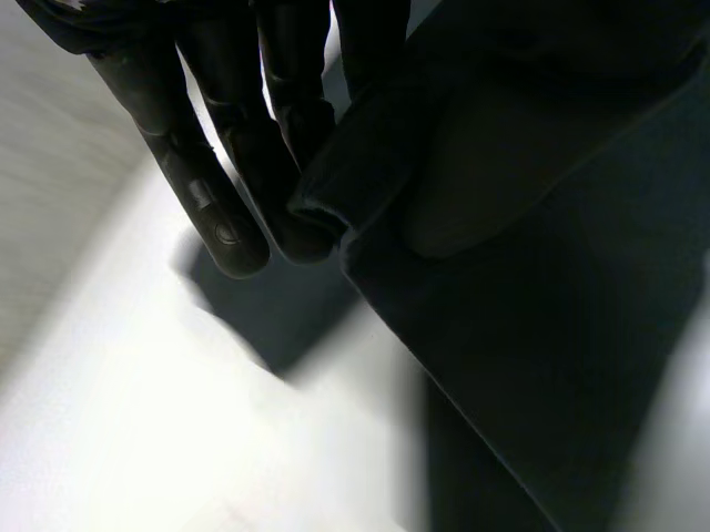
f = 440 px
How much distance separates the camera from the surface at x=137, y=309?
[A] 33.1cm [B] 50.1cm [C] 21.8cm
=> [B] 50.1cm
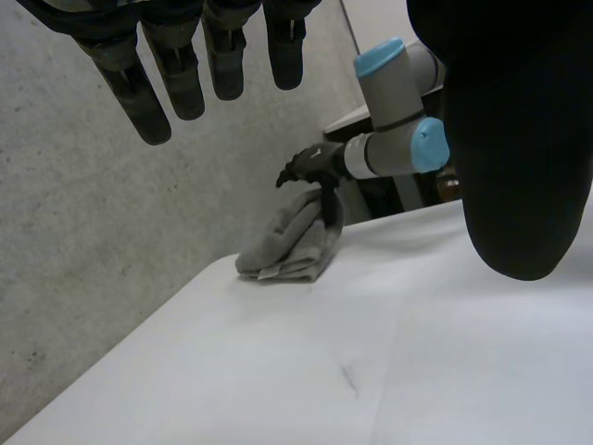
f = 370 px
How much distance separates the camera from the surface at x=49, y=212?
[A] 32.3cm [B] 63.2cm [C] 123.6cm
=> [B] 63.2cm
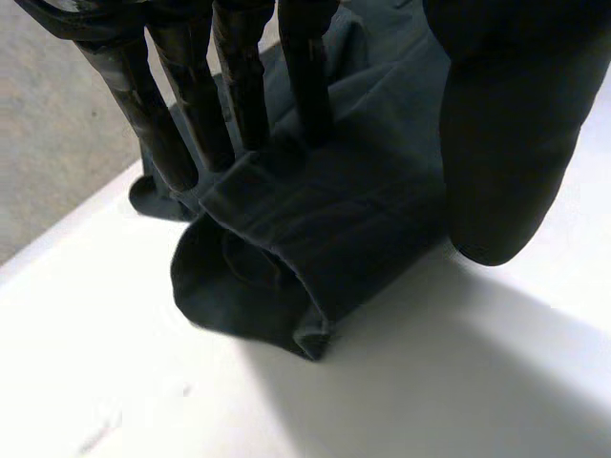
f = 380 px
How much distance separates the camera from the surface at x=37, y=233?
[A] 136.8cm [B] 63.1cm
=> [B] 63.1cm
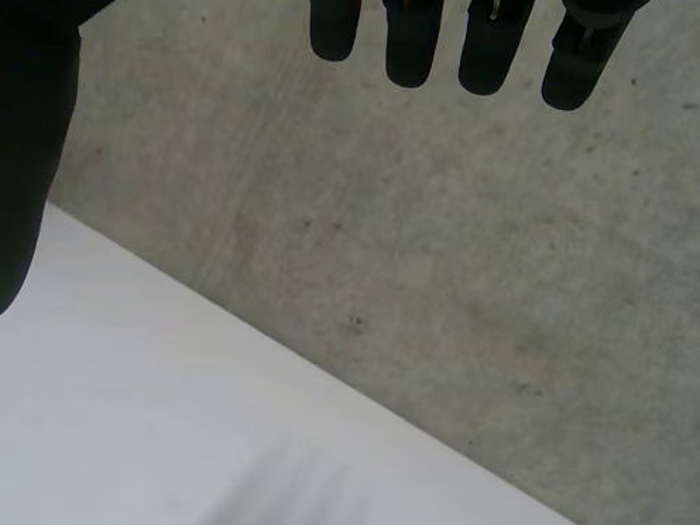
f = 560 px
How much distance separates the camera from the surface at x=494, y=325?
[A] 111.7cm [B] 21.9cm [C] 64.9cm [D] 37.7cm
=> [C] 64.9cm
